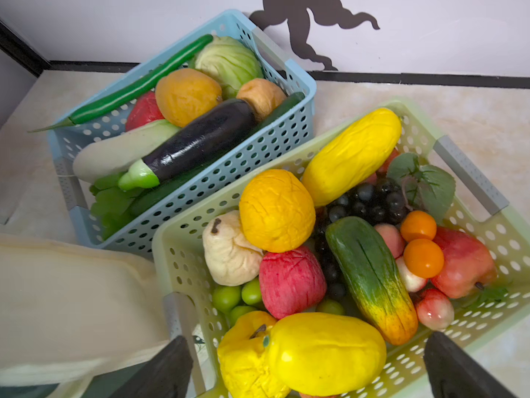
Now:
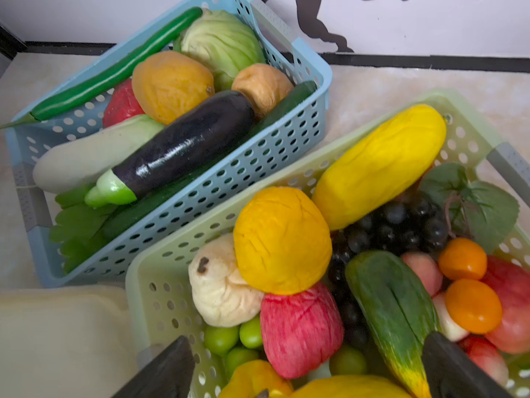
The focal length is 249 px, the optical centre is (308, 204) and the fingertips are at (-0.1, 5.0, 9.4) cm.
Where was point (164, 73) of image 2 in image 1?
[184, 85]
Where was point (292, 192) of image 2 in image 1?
[285, 172]
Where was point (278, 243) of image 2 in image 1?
[274, 205]
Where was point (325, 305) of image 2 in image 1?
[311, 262]
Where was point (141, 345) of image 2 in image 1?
[166, 291]
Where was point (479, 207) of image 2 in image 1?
[429, 186]
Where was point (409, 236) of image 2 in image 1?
[377, 210]
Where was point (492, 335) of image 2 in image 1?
[439, 282]
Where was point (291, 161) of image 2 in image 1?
[284, 154]
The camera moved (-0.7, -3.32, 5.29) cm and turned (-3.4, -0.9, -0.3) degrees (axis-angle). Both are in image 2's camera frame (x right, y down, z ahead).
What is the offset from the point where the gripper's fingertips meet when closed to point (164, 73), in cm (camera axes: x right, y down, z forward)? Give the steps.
Same point in image 1: (184, 85)
Lens distortion: small
With the camera's turn undone = (184, 85) rotated by (3.4, 0.9, 0.3) degrees = (186, 67)
Disparity in x = 186 - 164 = 22 px
Pixels from centre = 186 - 308 = -122 px
Depth = (focal length · move right - pixels from centre · move ahead) / disparity = (249 · (-0.7) - (-122) · 5.29) / 22 = (-174.3 - (-645.38)) / 22 = 471.08 / 22 = 21.4 cm
Right of the camera ≈ -12.3 cm
Down from the camera ≈ -10.5 cm
Offset = (right, down, depth) - fingertips = (-12.3, -10.5, 21.4) - (-0.1, 5.0, 9.4) = (-12.2, -15.5, 12.0) cm
Between the fingers? no
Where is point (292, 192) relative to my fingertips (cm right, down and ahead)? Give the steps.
Same point in image 1: (285, 172)
Lens distortion: small
With the camera's turn undone = (285, 172) rotated by (3.4, 0.9, 0.3) degrees = (289, 157)
Disparity in y = 157 - 192 = -35 px
Pixels from centre = 157 - 204 = -47 px
Depth = (focal length · move down - pixels from centre · move ahead) / disparity = (249 · (-3.32) - (-47) · 5.29) / (-35) = (-826.68 - (-248.63)) / (-35) = -578.05 / (-35) = 16.5 cm
Right of the camera = (x - centre x) · depth / focal length = (292 - 308) · 16.5 / 249 = -1.1 cm
Down from the camera = (y - centre y) · depth / focal length = (192 - 204) · 16.5 / 249 = -0.8 cm
Offset = (right, down, depth) - fingertips = (-1.1, -0.8, 16.5) - (-0.1, 5.0, 9.4) = (-1.0, -5.8, 7.1) cm
Between the fingers? no
